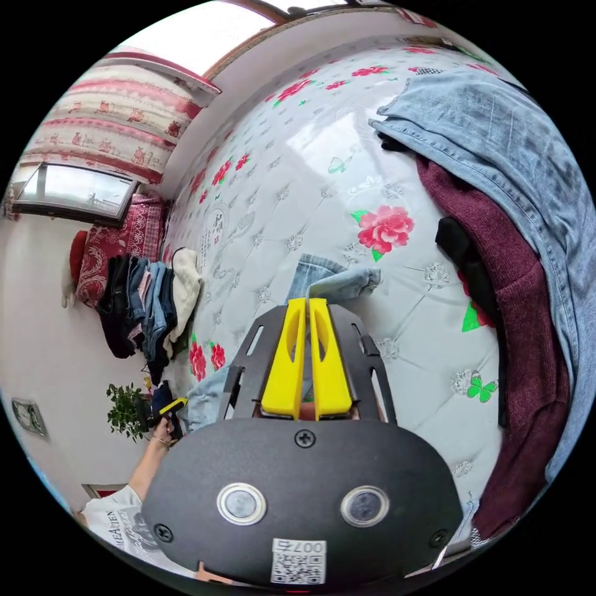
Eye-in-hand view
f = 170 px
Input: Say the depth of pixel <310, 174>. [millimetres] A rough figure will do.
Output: 322
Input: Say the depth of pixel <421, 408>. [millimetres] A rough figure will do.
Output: 170
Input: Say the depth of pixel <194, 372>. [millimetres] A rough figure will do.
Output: 573
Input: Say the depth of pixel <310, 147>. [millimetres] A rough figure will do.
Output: 332
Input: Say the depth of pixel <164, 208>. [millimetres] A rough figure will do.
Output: 1169
